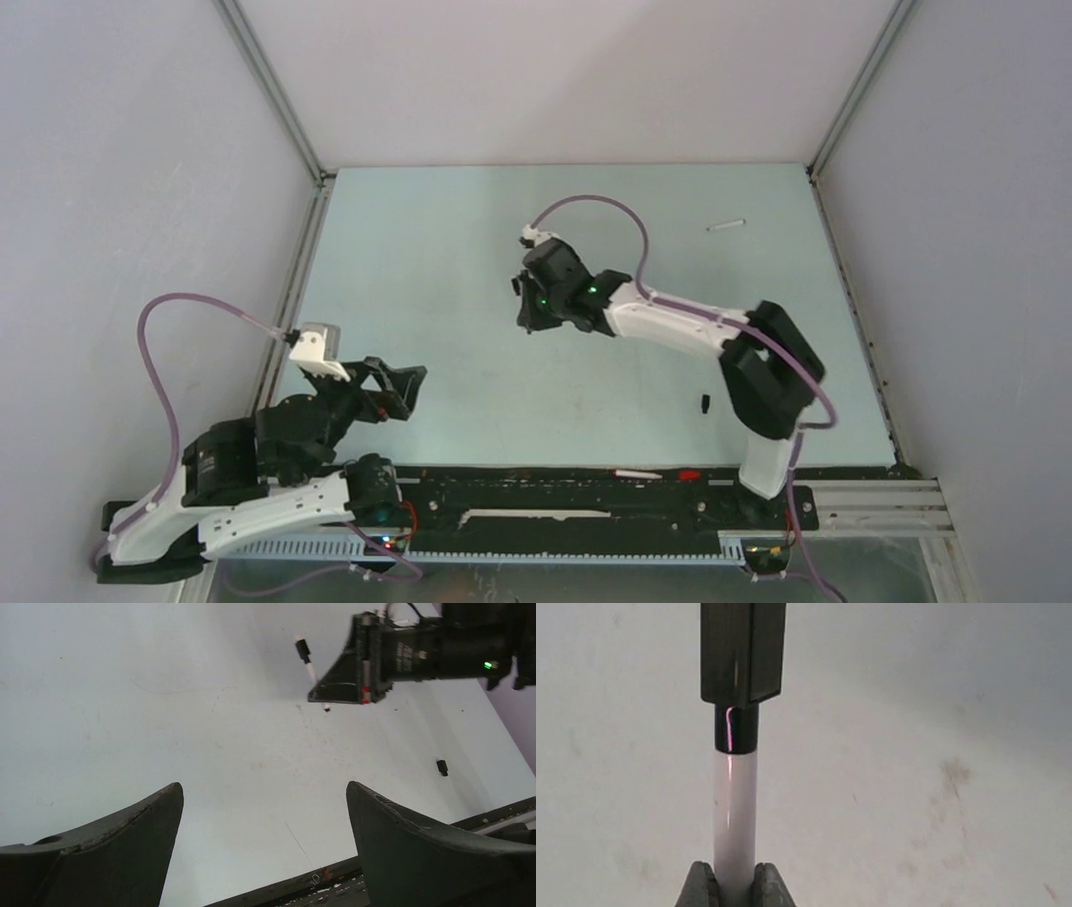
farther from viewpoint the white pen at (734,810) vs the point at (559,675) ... The point at (559,675).
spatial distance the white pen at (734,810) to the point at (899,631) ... 5 in.
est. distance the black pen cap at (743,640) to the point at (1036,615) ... 5 in.
